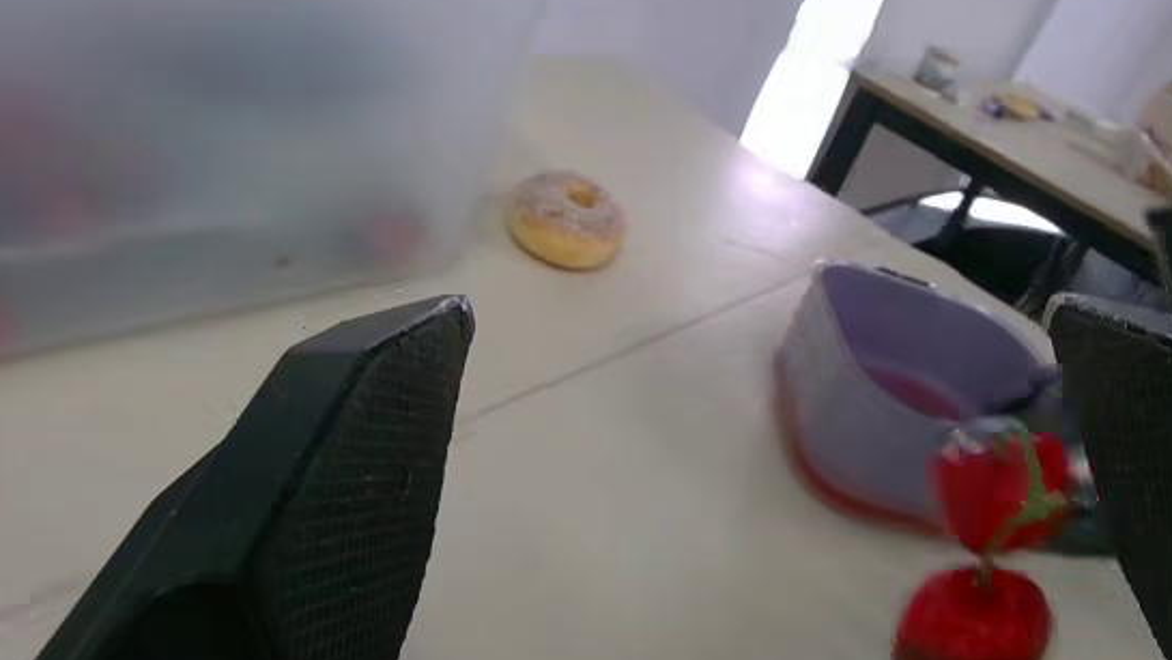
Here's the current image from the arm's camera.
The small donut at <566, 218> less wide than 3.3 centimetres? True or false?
False

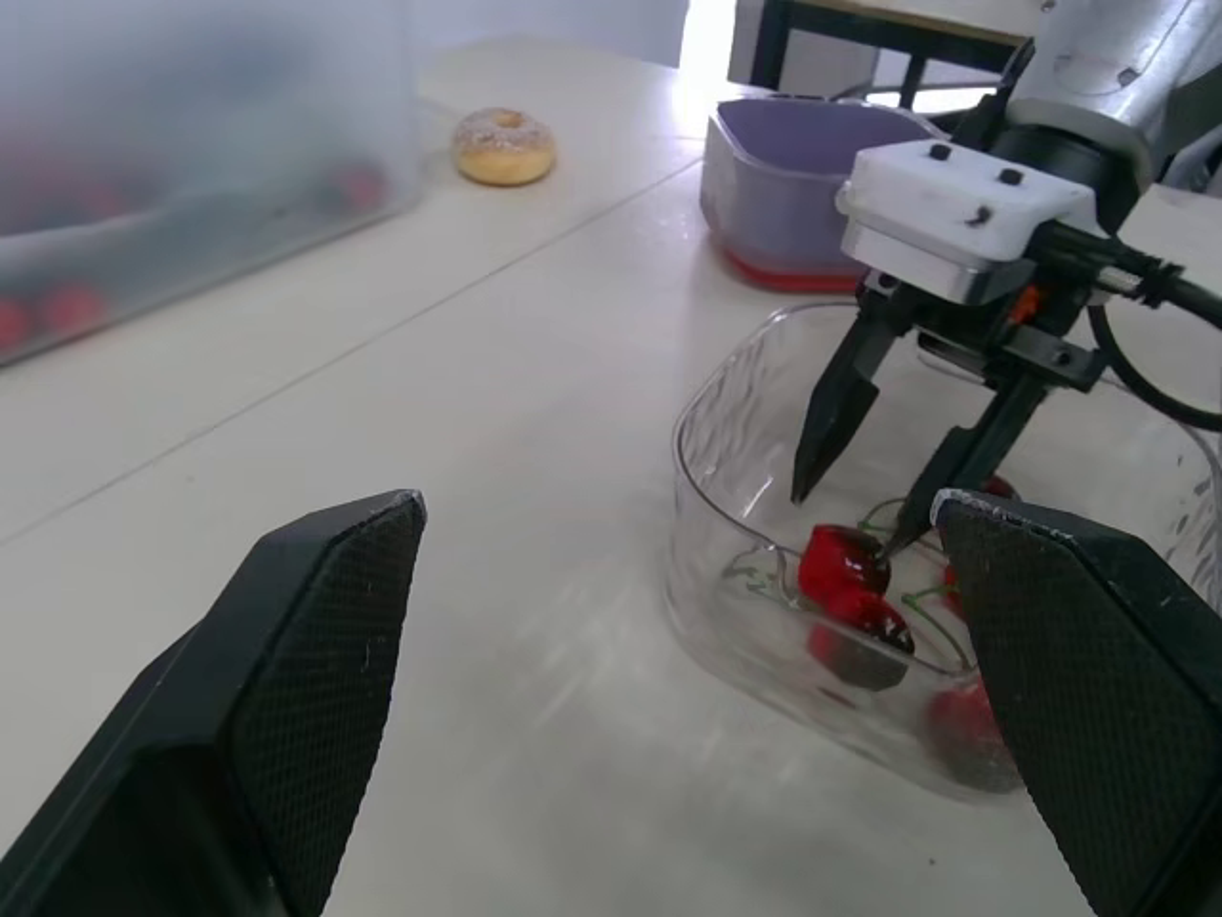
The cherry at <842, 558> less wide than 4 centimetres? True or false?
True

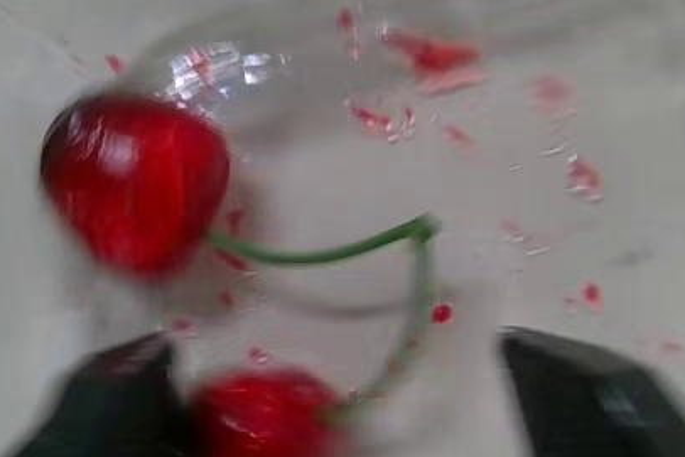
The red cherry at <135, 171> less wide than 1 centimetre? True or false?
False

